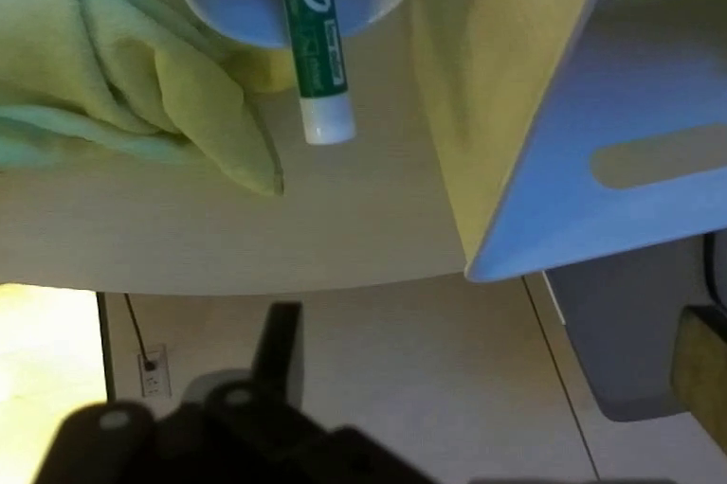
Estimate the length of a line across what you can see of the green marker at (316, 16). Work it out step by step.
Real span ≈ 1.6 cm
Edges: (287, 21), (336, 14)
Span in pixels = √((336 - 287)² + (21 - 14)²) = 49 px
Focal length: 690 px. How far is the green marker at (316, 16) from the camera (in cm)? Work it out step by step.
Distance = focal length · real span / span in pixels = 690 · 1.6 / 49 = 22.5 cm
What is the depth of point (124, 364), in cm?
175.5
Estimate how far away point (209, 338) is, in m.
1.782
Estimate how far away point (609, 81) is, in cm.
43.2
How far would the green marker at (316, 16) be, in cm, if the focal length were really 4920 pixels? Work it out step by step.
Distance = focal length · real span / span in pixels = 4920 · 1.6 / 49 = 160.7 cm
